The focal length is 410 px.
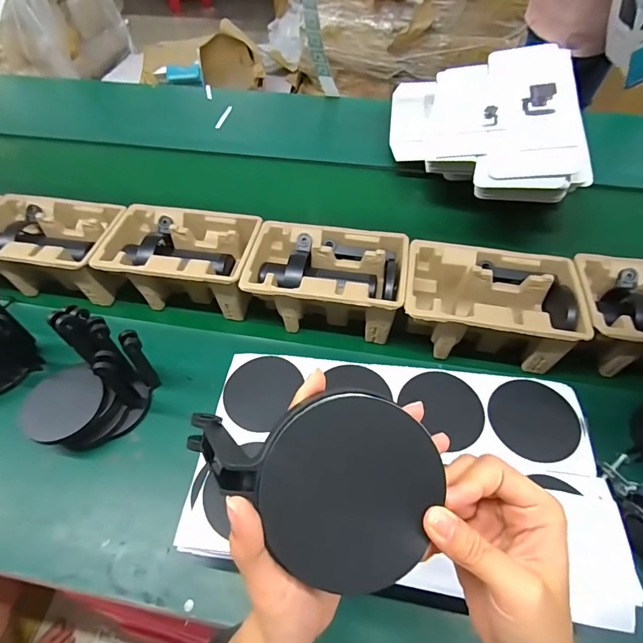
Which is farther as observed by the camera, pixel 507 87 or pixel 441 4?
pixel 441 4

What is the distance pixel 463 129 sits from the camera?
816mm

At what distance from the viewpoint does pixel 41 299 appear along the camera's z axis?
70.2 cm

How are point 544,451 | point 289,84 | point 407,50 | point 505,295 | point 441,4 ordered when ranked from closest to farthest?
point 544,451
point 505,295
point 441,4
point 407,50
point 289,84

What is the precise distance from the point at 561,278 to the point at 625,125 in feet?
3.051

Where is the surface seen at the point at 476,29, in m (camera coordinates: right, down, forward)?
(0.645, -1.211, 1.684)

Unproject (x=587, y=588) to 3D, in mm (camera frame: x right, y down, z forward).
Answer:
(238, 239, 363)

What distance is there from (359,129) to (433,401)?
0.843 metres

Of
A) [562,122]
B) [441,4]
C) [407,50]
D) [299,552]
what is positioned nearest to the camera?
[299,552]

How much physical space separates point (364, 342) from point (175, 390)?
0.938ft

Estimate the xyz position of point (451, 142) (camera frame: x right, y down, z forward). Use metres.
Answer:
(0.258, -0.356, 0.806)

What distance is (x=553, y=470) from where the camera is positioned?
1.374 feet

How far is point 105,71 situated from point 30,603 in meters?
2.551

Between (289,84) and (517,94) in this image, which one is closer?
(517,94)

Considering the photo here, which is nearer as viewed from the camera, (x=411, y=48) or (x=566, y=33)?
(x=566, y=33)

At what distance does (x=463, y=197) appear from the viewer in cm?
82.8

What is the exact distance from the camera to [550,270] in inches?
22.38

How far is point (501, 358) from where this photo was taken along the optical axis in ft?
1.973

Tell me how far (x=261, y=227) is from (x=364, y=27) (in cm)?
156.7

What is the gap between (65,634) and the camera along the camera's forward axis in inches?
38.51

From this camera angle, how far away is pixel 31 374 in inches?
23.11

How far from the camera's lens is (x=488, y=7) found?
1623 mm

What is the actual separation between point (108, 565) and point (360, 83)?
2.104 meters
